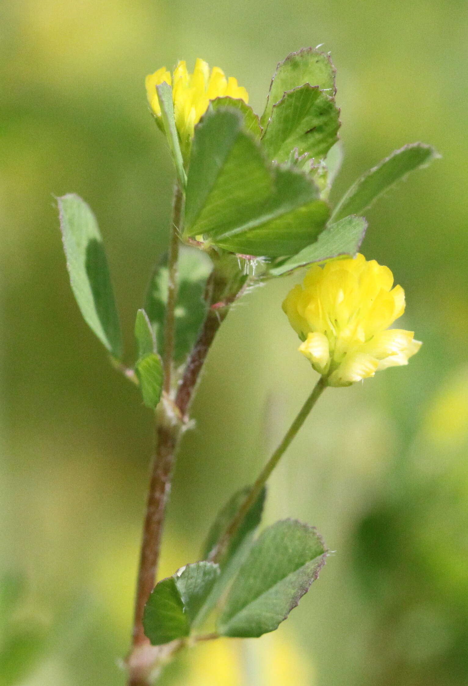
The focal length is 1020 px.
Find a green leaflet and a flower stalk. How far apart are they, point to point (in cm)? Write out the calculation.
Green leaflet: at (90, 272), depth ≈ 6.8 cm
Flower stalk: at (267, 471), depth ≈ 6.4 cm
Difference in the image plane ≈ 1.7 cm
Depth difference = 6.8 − 6.4 = 0.4 cm
Straight-line distance = √(difference in the image plane² + depth difference²) = √(1.7² + 0.4²) = 1.7 cm
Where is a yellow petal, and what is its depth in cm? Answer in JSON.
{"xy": [389, 343], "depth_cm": 6.0}
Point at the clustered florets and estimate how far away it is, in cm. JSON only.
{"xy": [350, 320], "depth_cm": 6.1}
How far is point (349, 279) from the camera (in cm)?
6.0
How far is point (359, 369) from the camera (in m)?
0.060
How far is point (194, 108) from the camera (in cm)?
6.0
